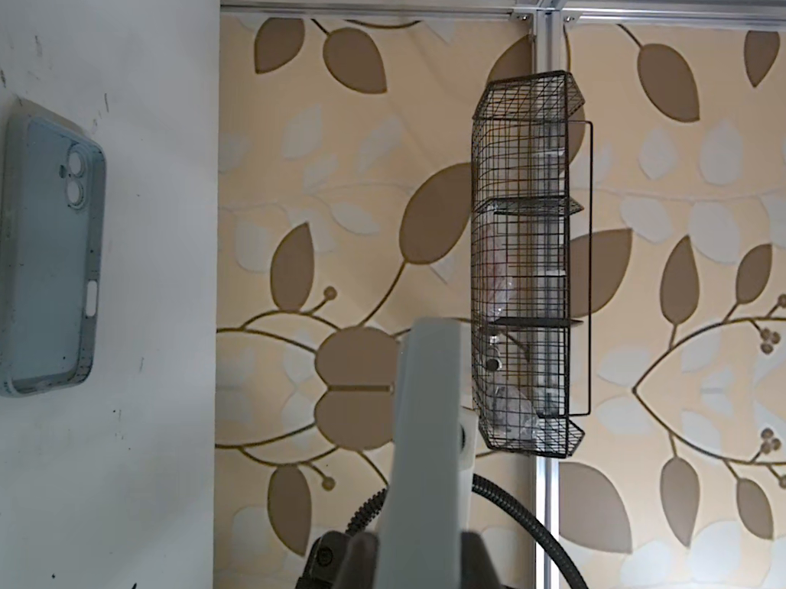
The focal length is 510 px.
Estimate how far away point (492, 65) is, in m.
0.69
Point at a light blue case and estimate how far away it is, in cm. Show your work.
Position in the image: (46, 316)
Endpoints: (41, 391), (59, 118)
Apparent span = sqrt((59 - 41)**2 + (391 - 118)**2) = 274 px
Physical span ~ 15.4 cm
Distance = focal length * physical span / apparent span = 510 * 15.4 / 274 = 28.7 cm
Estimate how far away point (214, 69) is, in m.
0.58
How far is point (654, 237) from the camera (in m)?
0.69
